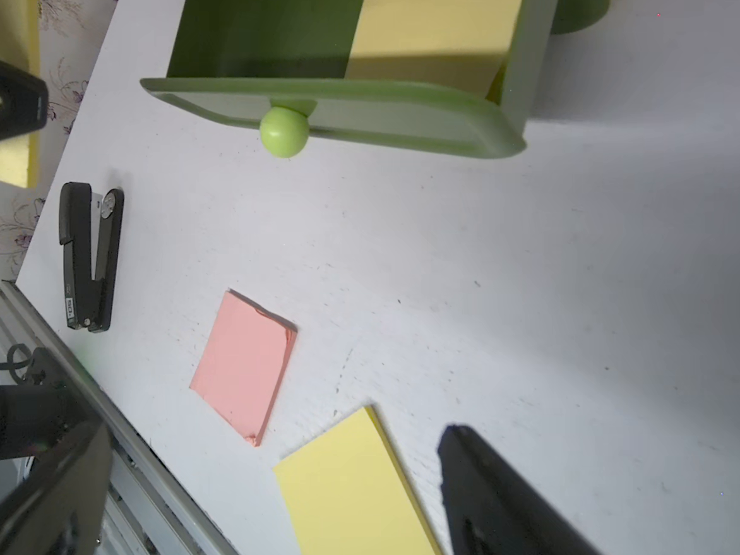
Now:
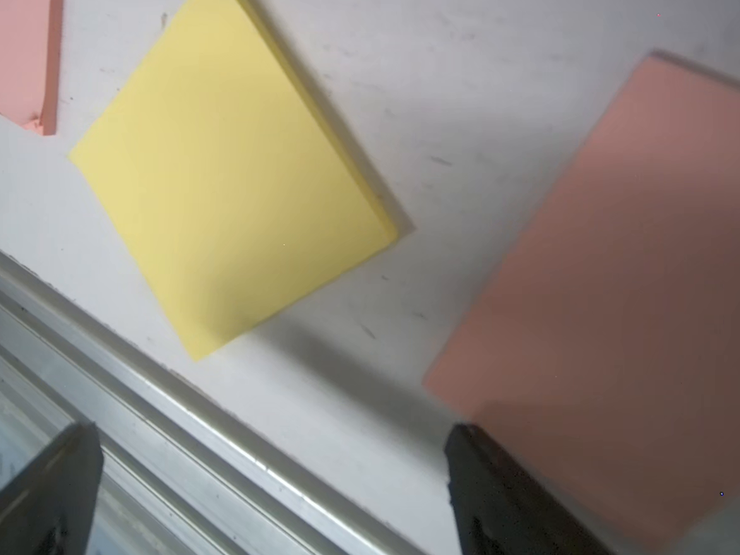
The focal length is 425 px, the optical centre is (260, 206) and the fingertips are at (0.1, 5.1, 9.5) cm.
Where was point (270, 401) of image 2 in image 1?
out of view
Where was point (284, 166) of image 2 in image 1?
[391, 517]
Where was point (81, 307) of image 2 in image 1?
out of view
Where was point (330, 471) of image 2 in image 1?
out of view
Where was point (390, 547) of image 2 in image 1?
out of view
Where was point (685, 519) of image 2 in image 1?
out of view
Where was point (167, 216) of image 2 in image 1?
[322, 523]
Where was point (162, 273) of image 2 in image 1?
out of view
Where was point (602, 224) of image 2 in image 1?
out of view
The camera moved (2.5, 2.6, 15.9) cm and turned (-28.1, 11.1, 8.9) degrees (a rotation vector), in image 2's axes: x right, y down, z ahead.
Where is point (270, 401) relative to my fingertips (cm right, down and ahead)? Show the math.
Match in image 1: out of view, so can't triangulate
Depth by eye ≈ 13.0 cm
Right of the camera ≈ 0.3 cm
Down from the camera ≈ 5.6 cm
Offset = (right, down, depth) - fingertips = (0.3, 5.6, 13.0) - (0.1, 5.1, 9.5) = (0.2, 0.5, 3.5) cm
Between the fingers? no
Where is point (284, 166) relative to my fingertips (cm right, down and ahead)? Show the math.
Match in image 1: (391, 517)
Lens distortion: small, but non-square pixels can throw off triangulation
Depth by eye ≈ 10.8 cm
Right of the camera = (x - centre x) * depth / focal length = (284 - 260) * 10.8 / 425 = 0.6 cm
Down from the camera = (y - centre y) * depth / focal length = (166 - 206) * 10.8 / 425 = -1.0 cm
Offset = (right, down, depth) - fingertips = (0.6, -1.0, 10.8) - (0.1, 5.1, 9.5) = (0.5, -6.1, 1.3) cm
Between the fingers? no
